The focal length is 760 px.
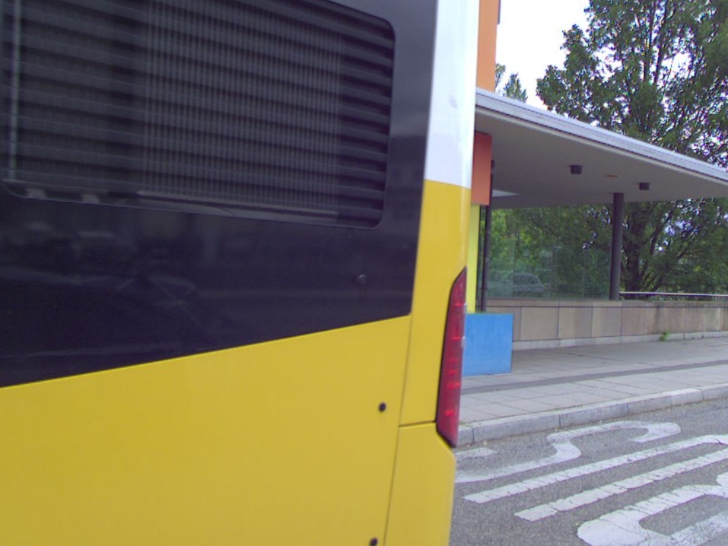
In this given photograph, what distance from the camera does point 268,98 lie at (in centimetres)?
218

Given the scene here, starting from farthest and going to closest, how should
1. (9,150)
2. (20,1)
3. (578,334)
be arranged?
1. (578,334)
2. (20,1)
3. (9,150)

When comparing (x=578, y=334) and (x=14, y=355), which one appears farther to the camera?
(x=578, y=334)

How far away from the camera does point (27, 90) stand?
179 centimetres

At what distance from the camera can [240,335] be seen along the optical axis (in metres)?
2.01

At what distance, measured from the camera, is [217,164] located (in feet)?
6.89

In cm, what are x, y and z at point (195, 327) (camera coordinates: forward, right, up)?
(194, -42, -13)

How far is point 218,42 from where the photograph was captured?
2104 mm

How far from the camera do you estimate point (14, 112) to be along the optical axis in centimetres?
182

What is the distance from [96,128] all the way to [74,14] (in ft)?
0.87

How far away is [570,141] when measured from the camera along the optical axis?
11.0 meters

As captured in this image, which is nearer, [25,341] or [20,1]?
[25,341]

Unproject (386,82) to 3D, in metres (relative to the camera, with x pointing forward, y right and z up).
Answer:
(2.41, 0.07, 0.58)

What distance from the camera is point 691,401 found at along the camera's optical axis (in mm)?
9052

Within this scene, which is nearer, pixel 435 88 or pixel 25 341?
pixel 25 341

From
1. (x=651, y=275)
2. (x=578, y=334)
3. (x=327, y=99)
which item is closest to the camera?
(x=327, y=99)

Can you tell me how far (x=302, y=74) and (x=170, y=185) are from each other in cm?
54

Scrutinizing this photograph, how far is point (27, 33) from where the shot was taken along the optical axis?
67.9 inches

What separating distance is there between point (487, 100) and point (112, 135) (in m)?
1.31

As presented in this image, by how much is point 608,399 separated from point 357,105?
6539mm

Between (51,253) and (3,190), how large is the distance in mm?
189

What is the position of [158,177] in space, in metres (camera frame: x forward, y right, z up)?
(1.99, -0.52, 0.24)

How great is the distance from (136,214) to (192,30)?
1.64ft
